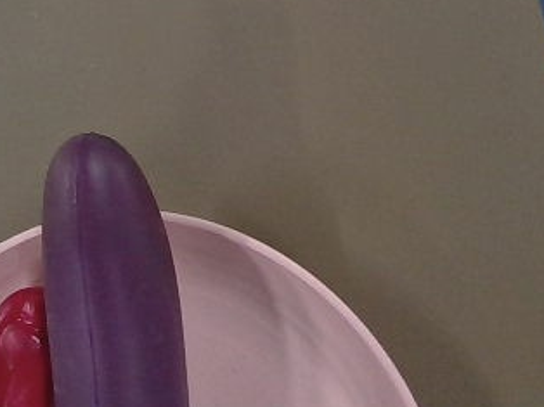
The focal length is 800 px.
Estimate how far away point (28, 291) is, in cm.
27.3
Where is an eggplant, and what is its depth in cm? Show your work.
Location: (115, 316)
Opposite edges: (49, 329), (181, 320)
Size in pixels = √((181 − 49)² + (329 − 320)²) = 132 px
Real size ≈ 3.8 cm
Distance = focal length × real size / size in pixels = 800 × 3.8 / 132 = 23.0 cm
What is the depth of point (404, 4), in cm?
28.1
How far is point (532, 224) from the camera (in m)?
0.262
